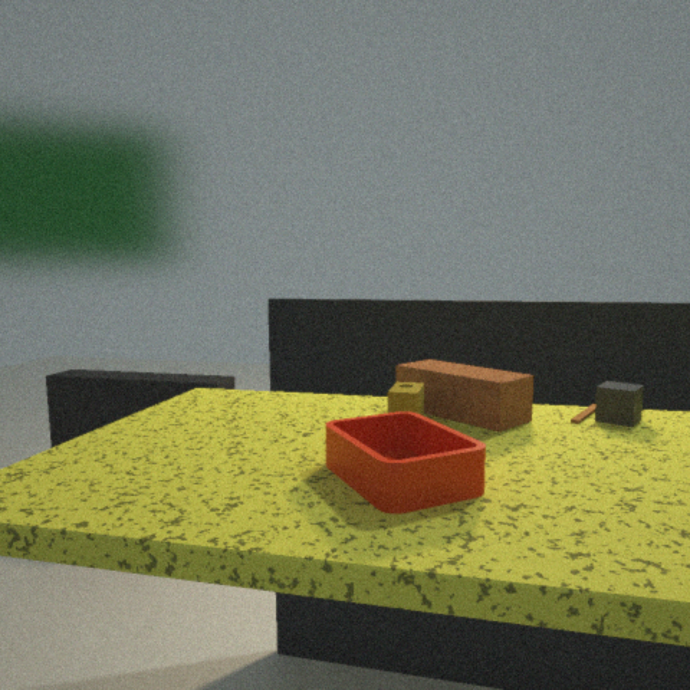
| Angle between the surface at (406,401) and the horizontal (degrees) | 90° |
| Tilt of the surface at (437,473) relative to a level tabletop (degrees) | 90° |
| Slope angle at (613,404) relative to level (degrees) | 90° |
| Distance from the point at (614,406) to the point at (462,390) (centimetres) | 20.1 cm |
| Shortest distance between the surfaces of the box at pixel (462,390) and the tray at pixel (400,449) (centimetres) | 13.3 cm |
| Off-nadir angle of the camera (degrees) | 82° |
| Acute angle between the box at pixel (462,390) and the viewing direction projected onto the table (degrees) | 41° |
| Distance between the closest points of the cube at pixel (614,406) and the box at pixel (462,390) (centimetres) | 8.4 cm |
